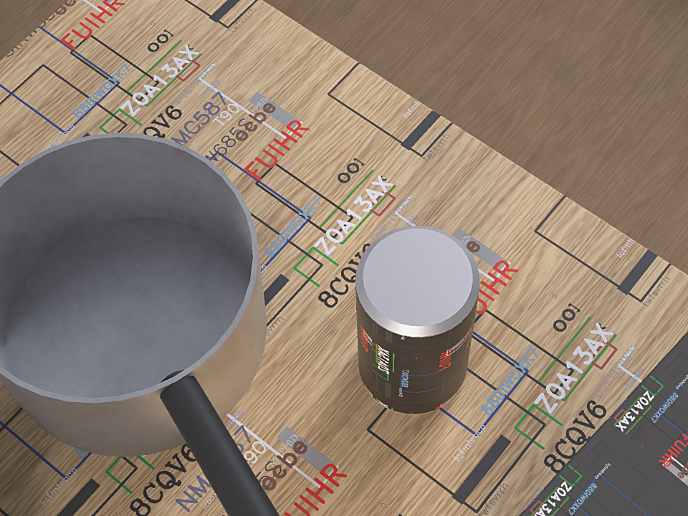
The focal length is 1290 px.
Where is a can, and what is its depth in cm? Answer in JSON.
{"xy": [415, 317], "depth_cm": 67.0}
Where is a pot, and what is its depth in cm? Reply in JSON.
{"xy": [132, 303], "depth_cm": 80.9}
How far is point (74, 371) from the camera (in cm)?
78.8
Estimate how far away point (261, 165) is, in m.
0.858
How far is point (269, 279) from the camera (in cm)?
81.9
